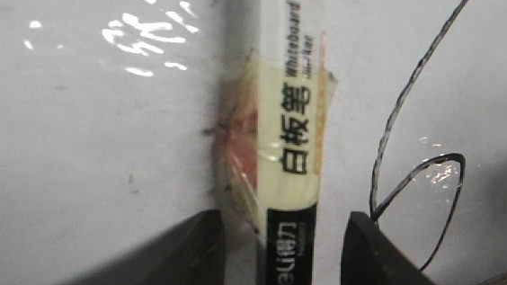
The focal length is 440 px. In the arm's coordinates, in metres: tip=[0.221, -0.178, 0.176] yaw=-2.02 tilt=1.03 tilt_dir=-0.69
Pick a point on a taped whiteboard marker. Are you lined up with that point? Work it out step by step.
Taped whiteboard marker: at (292, 145)
Where the gripper would land if lowered vertically: (286, 243)
Error right in the image ≈ -0.011 m
Error up in the image ≈ 0.013 m
Image right, in the arm's axes = (cos(yaw), sin(yaw)) = (cos(-2.02), sin(-2.02)) = (-0.434, -0.901)
Image up, in the arm's axes = (-sin(yaw), cos(yaw)) = (0.901, -0.434)
Move = error right × image right + error up × image up = -0.011 × (-0.434, -0.901) + 0.013 × (0.901, -0.434) = (0.016, 0.004) m
New position = tip + move = (0.221, -0.178) + (0.016, 0.004) = (0.237, -0.174) m
Length of the move = √(0.016² + 0.004²) = 0.016 m
Lined up (within 0.02 m)? 0.016 < 0.02, so yes
